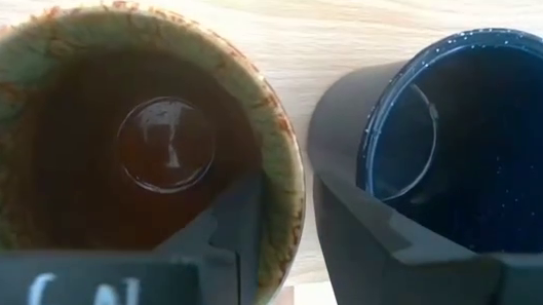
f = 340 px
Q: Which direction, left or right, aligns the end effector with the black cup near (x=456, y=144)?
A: right
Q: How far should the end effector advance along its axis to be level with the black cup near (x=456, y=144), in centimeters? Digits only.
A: 8.2
